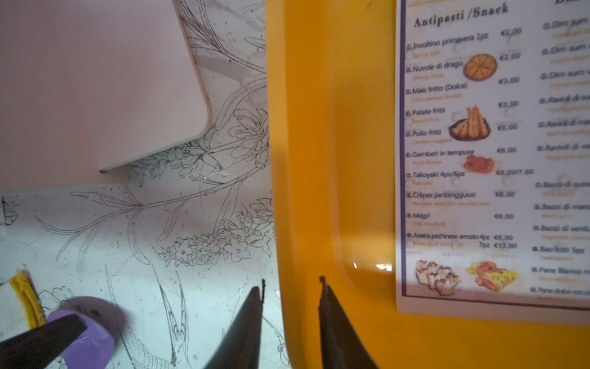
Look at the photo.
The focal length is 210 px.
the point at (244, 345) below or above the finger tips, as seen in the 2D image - Below
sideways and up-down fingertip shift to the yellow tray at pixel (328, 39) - Right: 2.5cm / up: 10.5cm
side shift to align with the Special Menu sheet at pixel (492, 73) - Right: 11.8cm
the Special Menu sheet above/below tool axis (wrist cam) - Up: 8.6cm
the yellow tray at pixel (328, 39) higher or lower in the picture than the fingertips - Higher
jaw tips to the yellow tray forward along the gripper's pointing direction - 10.1cm
